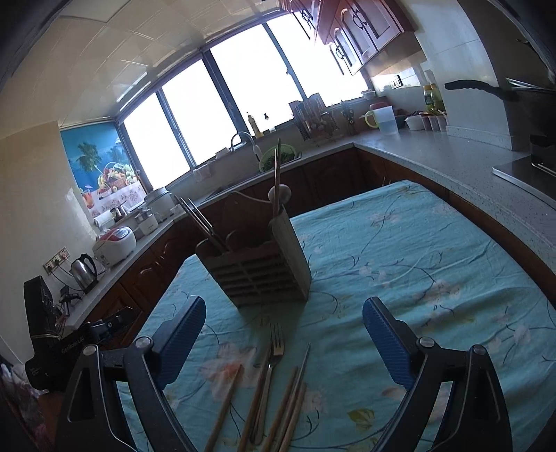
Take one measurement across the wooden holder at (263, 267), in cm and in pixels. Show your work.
True span ≈ 18.3 cm
Edges: (227, 198), (270, 302)
Span in pixels = √((270 - 227)² + (302 - 198)²) = 113 px
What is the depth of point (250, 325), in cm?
31.8
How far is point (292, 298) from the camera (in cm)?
32.8
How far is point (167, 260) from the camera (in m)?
1.377
